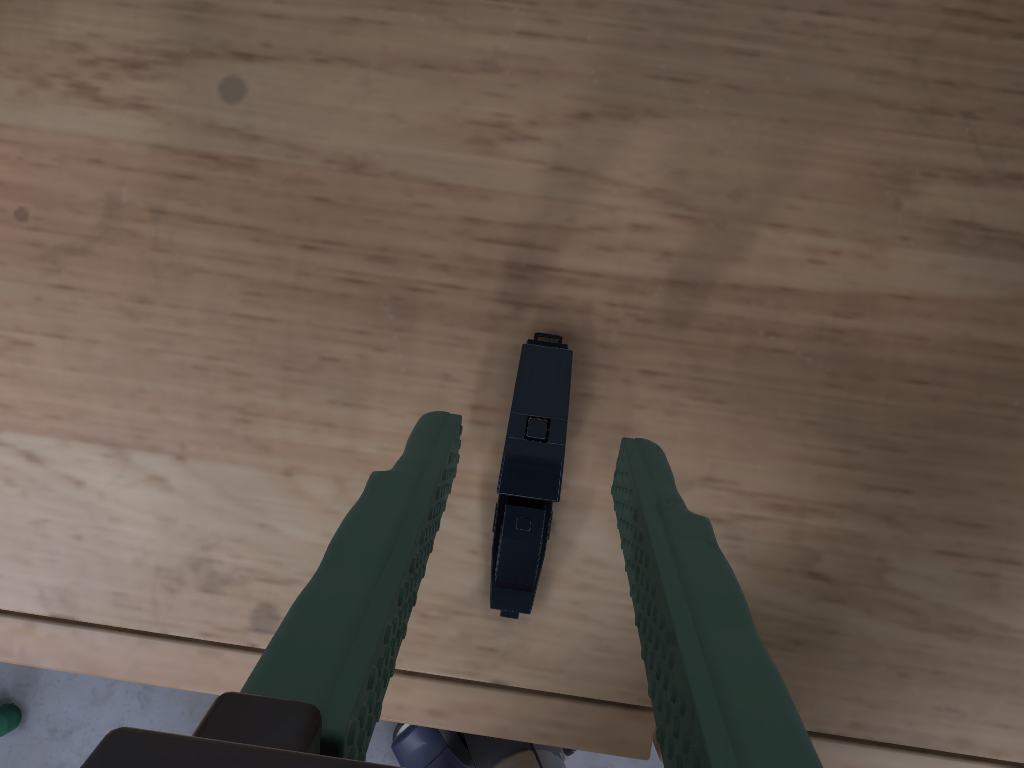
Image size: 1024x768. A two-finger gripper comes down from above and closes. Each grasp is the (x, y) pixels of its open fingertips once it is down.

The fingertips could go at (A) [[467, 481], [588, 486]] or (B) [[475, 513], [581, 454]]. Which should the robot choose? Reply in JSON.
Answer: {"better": "A", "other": "blocked"}

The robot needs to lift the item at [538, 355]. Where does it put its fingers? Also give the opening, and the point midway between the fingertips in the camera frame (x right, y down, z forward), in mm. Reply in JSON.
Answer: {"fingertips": [[477, 407], [598, 429]], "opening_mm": 42, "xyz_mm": [9, 12, 209]}

